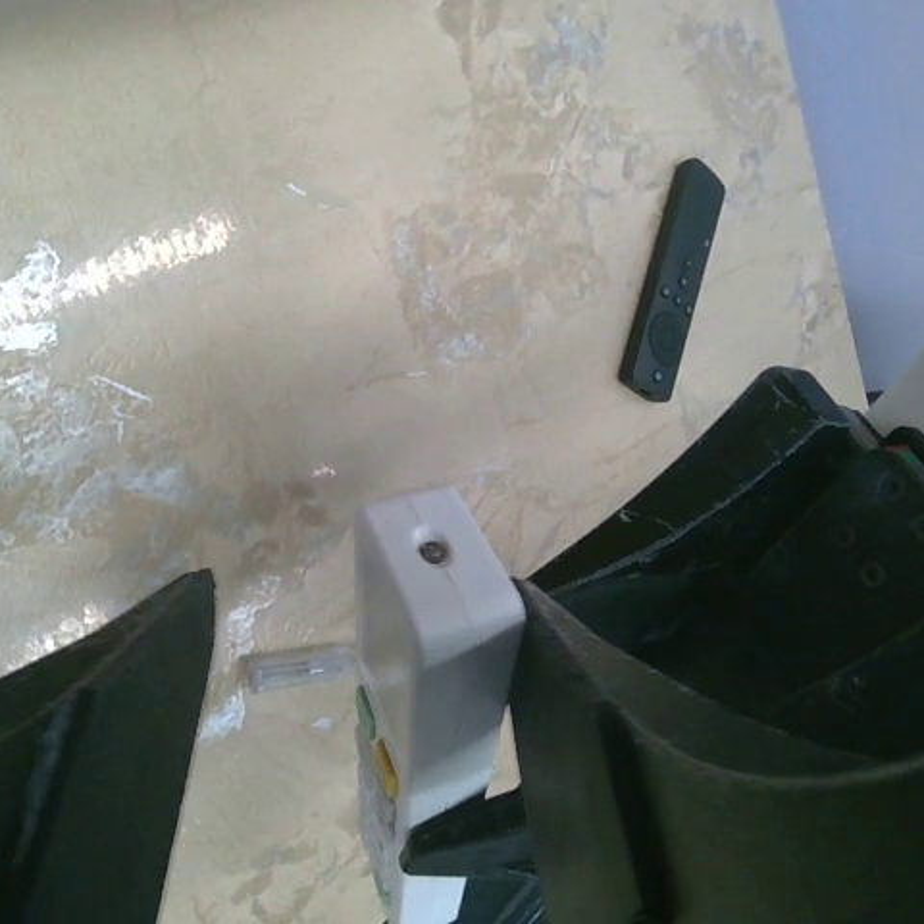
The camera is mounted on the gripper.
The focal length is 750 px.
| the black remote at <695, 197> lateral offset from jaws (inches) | 7.7 to the right |
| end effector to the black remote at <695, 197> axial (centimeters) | 34.8 |
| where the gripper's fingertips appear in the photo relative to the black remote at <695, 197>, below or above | below |
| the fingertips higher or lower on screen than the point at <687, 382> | lower |
